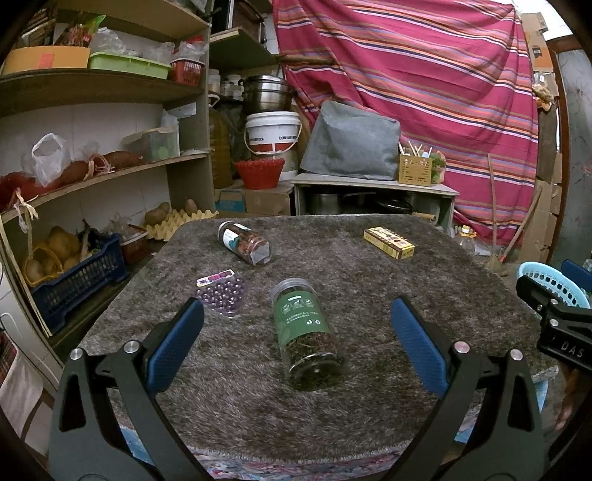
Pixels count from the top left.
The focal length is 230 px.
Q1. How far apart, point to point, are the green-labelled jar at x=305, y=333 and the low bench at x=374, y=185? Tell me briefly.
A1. Best guess: 32.6 inches.

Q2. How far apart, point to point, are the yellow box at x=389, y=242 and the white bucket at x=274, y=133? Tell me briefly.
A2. Best guess: 34.5 inches.

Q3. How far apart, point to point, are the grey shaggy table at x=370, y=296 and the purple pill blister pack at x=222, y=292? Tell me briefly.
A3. Best guess: 8.8 inches.

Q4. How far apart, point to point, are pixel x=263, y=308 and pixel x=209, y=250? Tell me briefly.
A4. Best guess: 9.3 inches.

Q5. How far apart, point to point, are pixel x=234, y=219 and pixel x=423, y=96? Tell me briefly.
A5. Best guess: 49.6 inches.

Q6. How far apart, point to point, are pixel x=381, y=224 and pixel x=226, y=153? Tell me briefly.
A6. Best guess: 34.2 inches.

